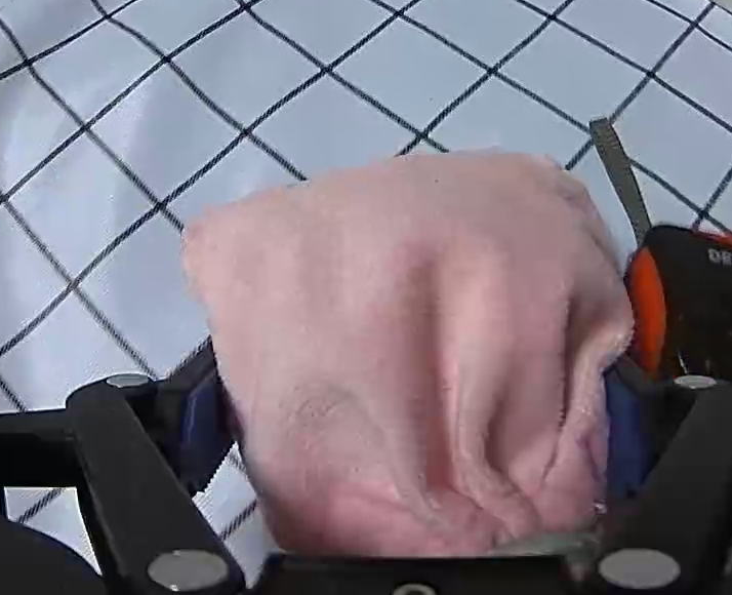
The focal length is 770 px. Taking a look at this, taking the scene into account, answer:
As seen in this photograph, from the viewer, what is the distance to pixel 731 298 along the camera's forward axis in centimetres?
16.7

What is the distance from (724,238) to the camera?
7.02 inches

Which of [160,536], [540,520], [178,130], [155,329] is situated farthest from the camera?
[178,130]

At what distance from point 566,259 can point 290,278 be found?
0.046m

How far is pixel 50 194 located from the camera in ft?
0.704

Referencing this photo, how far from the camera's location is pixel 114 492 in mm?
78

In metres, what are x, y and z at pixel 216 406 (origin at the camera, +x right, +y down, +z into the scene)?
(-0.024, 0.018, 0.123)

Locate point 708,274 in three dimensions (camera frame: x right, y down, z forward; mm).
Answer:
(82, -4, 171)

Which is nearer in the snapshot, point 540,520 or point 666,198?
point 540,520

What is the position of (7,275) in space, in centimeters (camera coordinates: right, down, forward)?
(-10.4, -0.3, 20.5)

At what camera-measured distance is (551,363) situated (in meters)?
0.118

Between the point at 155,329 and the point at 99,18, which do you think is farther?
the point at 99,18

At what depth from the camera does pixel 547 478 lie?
4.62 inches

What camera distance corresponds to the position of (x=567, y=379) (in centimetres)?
12.1

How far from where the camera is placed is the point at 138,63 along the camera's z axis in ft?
0.763

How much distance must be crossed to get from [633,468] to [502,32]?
0.172m

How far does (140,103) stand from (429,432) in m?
0.158

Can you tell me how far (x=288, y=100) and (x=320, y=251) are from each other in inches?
4.66

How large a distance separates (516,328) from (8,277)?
153mm

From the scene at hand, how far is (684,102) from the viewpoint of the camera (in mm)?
222

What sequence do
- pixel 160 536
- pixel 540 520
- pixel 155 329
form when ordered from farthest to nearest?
pixel 155 329
pixel 540 520
pixel 160 536

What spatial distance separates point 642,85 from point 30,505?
0.714ft

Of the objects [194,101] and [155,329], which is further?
[194,101]
